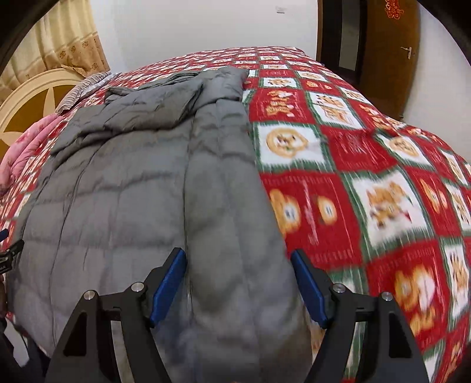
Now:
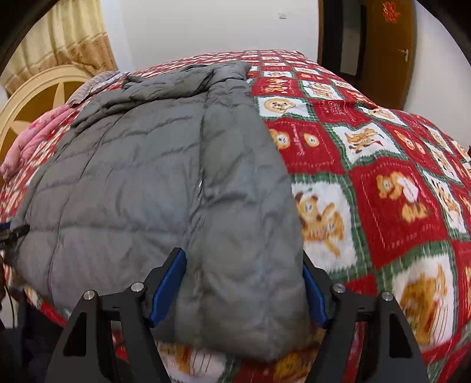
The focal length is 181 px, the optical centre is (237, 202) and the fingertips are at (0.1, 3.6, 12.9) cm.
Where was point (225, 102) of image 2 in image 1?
[214, 149]
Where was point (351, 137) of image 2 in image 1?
[373, 194]
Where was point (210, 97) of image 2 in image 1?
[196, 133]
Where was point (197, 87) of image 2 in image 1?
[180, 114]
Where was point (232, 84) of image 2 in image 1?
[224, 110]
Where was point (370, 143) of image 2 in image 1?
[397, 215]
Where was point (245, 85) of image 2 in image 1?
[241, 110]
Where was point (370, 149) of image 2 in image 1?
[396, 226]
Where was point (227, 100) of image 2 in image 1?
[217, 143]
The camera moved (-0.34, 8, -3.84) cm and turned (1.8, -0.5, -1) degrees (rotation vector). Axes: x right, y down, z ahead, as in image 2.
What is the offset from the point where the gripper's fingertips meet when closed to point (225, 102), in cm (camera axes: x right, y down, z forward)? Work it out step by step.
Match in image 1: (214, 149)
Lens distortion: too large to triangulate
Depth by eye ≈ 18.3 cm
Right of the camera ≈ -1.4 cm
Down from the camera ≈ -11.3 cm
Offset = (right, down, depth) - fingertips = (-1.4, -11.3, 18.3) - (0.1, 3.6, 12.9) = (-1.5, -14.9, 5.4) cm
Between the fingers? no
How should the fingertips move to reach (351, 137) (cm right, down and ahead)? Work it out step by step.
Match in image 1: (373, 194)
Lens distortion: too large to triangulate
Depth by eye ≈ 17.5 cm
Right of the camera ≈ 13.6 cm
Down from the camera ≈ -7.8 cm
Offset = (right, down, depth) - fingertips = (13.6, -7.8, 17.5) - (0.1, 3.6, 12.9) = (13.5, -11.4, 4.6) cm
Between the fingers? no
